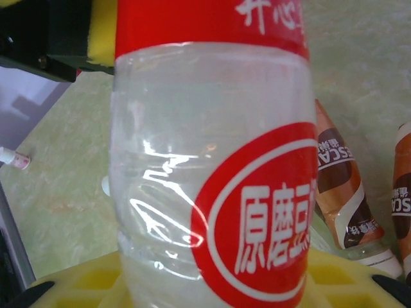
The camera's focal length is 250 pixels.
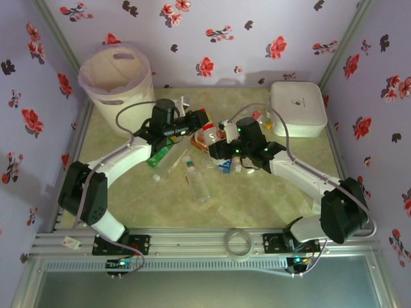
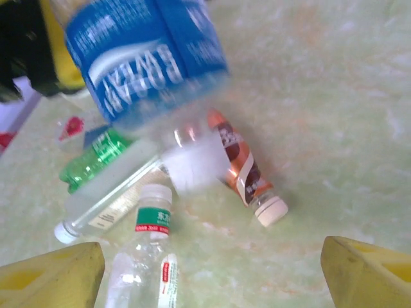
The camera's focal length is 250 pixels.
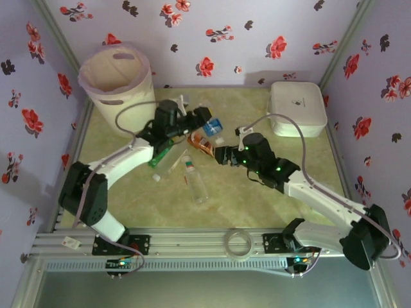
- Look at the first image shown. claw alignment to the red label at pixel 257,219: Right: 0.8 centimetres and up: 4.1 centimetres.
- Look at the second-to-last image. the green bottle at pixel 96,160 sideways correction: Left: 15.6 centimetres.
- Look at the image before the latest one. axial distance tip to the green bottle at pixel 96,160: 24.1 centimetres.
